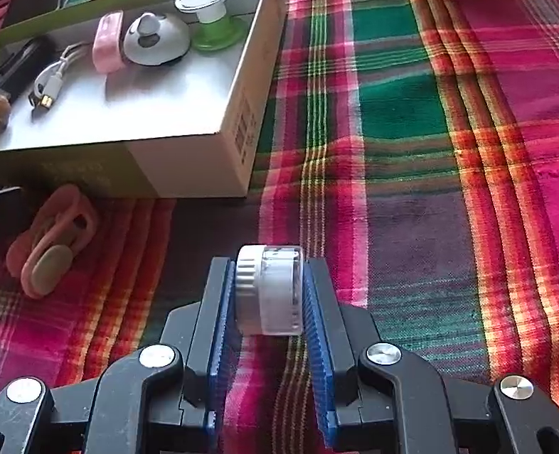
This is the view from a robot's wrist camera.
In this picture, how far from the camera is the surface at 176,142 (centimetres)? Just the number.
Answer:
14.8
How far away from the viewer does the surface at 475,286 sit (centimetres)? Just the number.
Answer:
13.2
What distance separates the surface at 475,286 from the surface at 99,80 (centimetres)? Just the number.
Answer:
23.9
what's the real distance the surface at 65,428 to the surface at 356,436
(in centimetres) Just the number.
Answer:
5.3
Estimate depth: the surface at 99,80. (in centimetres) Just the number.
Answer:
24.8
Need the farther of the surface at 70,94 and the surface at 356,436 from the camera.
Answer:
surface at 70,94
